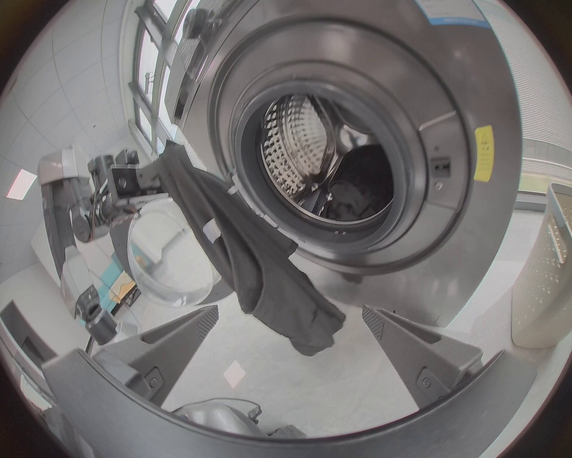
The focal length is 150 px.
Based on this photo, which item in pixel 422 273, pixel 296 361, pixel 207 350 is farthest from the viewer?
pixel 207 350

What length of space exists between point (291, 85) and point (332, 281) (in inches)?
17.81

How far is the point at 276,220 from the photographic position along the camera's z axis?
1.262 feet

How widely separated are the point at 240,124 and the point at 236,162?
9.9 centimetres

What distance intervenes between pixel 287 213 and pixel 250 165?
151mm

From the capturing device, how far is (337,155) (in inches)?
17.79

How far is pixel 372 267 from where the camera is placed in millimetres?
290

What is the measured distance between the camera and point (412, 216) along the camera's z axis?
0.171 metres

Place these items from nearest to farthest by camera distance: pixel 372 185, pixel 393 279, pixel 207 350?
pixel 393 279 < pixel 372 185 < pixel 207 350

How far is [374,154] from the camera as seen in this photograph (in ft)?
1.274

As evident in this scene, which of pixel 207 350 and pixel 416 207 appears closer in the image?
pixel 416 207

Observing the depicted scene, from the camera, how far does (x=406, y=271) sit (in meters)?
0.231

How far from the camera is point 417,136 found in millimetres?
111

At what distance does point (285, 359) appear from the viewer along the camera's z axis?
0.439 metres

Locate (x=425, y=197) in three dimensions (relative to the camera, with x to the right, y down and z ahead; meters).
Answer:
(0.167, -0.037, 0.145)

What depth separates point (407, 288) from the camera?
10.04 inches

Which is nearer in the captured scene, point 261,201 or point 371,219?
point 371,219

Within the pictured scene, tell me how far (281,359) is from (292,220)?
48.6cm

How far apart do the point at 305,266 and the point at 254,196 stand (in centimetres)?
25.6

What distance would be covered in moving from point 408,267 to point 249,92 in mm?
377

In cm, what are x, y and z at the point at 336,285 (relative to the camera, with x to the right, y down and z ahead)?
(15.0, 16.9, 43.2)

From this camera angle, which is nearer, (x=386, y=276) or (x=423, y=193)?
(x=423, y=193)

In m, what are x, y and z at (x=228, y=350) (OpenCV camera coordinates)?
(-0.254, 0.539, 0.554)
